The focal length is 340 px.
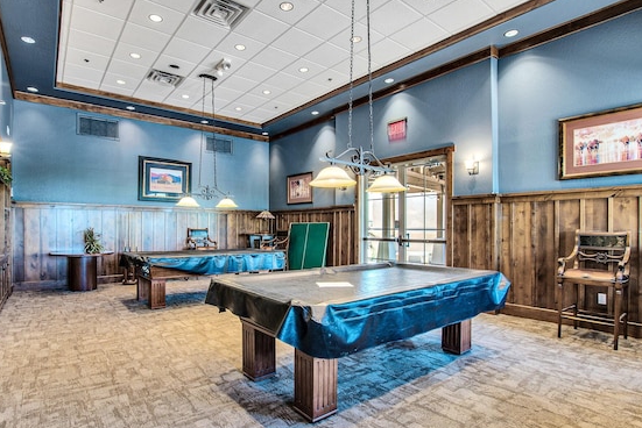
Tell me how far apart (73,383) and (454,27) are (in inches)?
230

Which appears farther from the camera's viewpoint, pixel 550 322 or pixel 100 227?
pixel 100 227

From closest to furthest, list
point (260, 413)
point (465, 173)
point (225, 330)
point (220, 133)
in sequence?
1. point (260, 413)
2. point (225, 330)
3. point (465, 173)
4. point (220, 133)

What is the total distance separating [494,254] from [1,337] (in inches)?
247

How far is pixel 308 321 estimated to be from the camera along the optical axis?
1.94 metres

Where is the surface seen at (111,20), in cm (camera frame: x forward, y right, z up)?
(435, -272, 250)

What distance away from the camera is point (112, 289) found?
6.46 m

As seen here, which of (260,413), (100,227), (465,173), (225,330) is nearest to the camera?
(260,413)

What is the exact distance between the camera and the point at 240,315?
2517 mm

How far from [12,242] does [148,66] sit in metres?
3.95

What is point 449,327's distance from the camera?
344 cm

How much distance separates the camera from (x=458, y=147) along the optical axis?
559 centimetres

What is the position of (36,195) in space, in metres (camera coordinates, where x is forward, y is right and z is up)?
(6.61, -5.77, 0.36)

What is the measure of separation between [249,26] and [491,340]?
4905mm

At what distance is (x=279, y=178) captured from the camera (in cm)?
969

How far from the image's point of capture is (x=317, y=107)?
7.72 metres

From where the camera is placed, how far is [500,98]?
527cm

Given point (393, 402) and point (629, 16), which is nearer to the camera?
point (393, 402)

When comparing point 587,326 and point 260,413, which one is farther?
point 587,326

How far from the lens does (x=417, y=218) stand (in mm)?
6283

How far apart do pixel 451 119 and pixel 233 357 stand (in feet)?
15.8

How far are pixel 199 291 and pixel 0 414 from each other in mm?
4264

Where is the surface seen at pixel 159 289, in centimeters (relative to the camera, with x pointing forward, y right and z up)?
(495, -243, -113)
